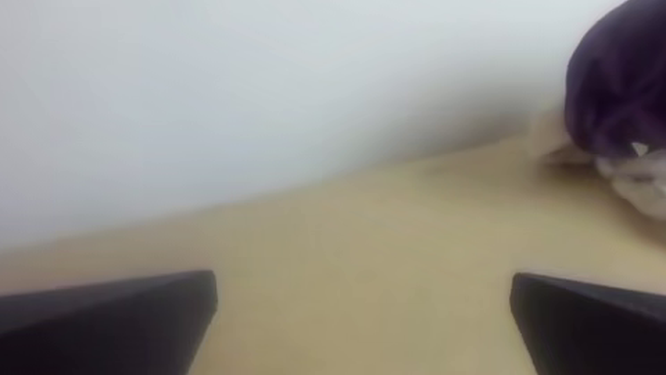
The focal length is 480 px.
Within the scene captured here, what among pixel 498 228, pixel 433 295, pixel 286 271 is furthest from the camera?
pixel 286 271

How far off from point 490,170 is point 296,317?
0.838 ft

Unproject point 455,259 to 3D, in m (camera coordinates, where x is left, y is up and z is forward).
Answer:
(-0.094, -0.056, 0.358)

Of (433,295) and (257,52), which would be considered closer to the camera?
(433,295)

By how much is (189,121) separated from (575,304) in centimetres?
74.0

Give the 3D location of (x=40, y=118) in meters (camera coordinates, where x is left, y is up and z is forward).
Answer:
(0.588, 0.128, 0.819)

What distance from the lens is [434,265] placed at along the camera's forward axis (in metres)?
0.361

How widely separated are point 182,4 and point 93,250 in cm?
40.0

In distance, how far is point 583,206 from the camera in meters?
0.353

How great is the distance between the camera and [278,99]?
704 millimetres

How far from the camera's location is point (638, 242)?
286mm

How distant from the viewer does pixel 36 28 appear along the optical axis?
2.424 ft

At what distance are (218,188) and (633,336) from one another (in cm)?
77.0

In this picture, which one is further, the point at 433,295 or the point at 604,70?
the point at 433,295

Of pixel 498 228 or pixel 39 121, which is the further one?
pixel 39 121

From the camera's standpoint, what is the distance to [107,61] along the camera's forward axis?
736mm

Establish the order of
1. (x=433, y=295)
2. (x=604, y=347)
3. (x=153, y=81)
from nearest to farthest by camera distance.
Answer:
1. (x=604, y=347)
2. (x=433, y=295)
3. (x=153, y=81)

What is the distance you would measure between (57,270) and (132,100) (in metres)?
0.309

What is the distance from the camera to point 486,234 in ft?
1.231

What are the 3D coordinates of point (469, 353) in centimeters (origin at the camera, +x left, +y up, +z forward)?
(-8.0, -10.0, 26.4)

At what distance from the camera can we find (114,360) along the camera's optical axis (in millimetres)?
69

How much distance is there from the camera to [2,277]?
2.323ft

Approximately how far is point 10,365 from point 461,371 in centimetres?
24.9
